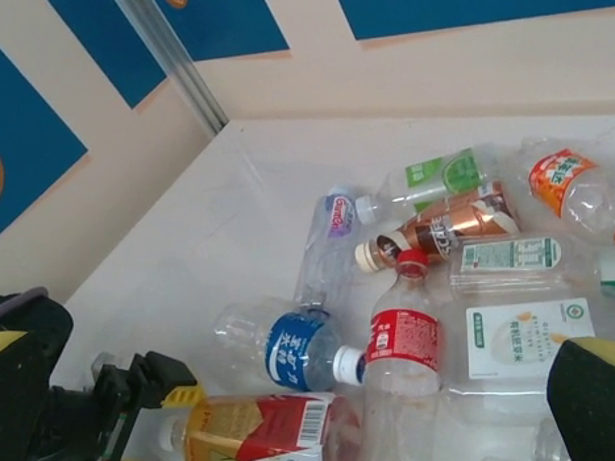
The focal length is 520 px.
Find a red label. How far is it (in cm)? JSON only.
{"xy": [402, 332], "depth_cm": 41.3}
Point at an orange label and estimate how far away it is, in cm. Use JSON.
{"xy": [553, 173], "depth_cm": 47.1}
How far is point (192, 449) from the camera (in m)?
0.427
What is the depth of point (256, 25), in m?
0.794
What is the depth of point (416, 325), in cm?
41.7
